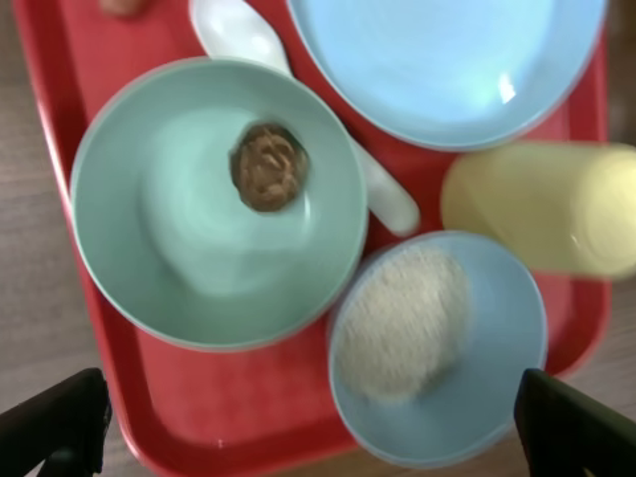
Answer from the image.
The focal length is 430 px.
> Give the depth of the spoon relative to the camera. Use centimetres.
Its depth is about 20 cm.
> distance the spoon at (x=237, y=35) and the red tray at (x=225, y=415)
Use centimetres.
Roughly 20 cm in a straight line.
> Planning a pinch grasp: is the pale mint bowl at (x=219, y=273) narrower than the 20 cm finger gap? Yes or no?
yes
> Compute the depth of the red tray in camera coordinates. Use centimetres.
Roughly 24 cm from the viewpoint.
